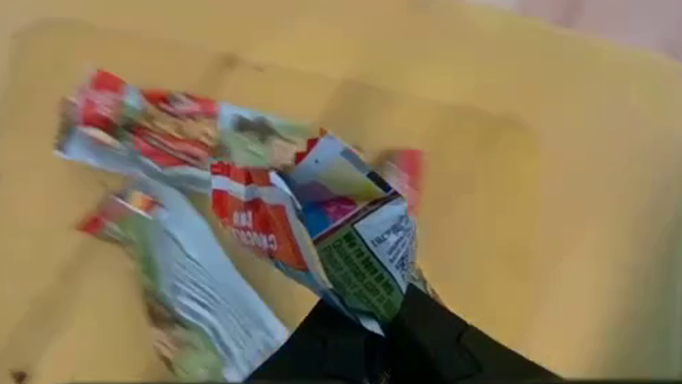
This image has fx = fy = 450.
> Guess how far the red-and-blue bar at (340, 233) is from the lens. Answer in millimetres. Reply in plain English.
The depth at the red-and-blue bar at (340, 233) is 83 millimetres.
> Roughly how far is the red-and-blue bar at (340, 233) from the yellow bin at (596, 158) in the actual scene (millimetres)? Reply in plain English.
The Euclidean distance from the red-and-blue bar at (340, 233) to the yellow bin at (596, 158) measures 200 millimetres.
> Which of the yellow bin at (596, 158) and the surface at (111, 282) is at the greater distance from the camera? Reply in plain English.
Between the yellow bin at (596, 158) and the surface at (111, 282), the one lying at greater depth is the yellow bin at (596, 158).
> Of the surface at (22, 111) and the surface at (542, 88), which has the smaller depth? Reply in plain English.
Of the surface at (22, 111) and the surface at (542, 88), the camera is closer to the surface at (22, 111).
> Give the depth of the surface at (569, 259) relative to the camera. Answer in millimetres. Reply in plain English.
The surface at (569, 259) has a depth from the camera of 227 millimetres.
